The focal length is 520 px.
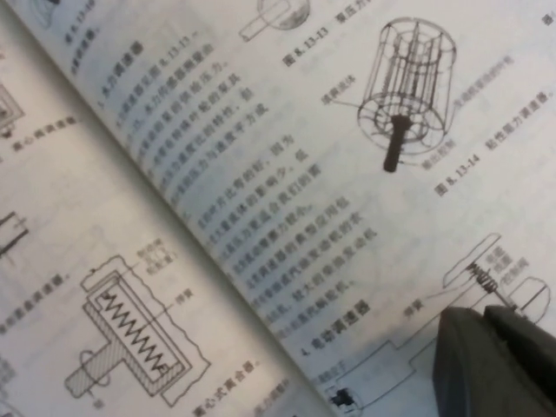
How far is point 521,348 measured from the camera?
0.308ft

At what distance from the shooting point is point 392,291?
126mm

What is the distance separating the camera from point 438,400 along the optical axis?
0.112 m

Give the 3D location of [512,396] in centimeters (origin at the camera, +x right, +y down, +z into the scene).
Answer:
(3.4, 2.6, 7.6)

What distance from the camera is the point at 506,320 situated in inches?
4.04

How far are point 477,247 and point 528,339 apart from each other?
3.3 centimetres

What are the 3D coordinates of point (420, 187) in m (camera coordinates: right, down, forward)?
(0.034, -0.007, 0.125)

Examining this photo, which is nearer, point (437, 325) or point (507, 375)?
point (507, 375)

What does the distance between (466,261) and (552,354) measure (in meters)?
0.037

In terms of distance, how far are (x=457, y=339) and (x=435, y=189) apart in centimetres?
4.0

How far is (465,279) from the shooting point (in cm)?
12.4

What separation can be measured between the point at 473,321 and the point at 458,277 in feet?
0.076

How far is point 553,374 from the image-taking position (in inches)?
3.35

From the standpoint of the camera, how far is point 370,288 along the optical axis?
4.99 inches

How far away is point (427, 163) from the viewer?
125mm

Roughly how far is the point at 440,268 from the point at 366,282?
0.058 ft

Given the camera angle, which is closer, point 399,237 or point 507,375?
point 507,375

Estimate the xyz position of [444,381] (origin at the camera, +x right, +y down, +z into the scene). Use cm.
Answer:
(3.4, 3.4, 10.7)

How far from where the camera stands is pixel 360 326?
5.04 inches
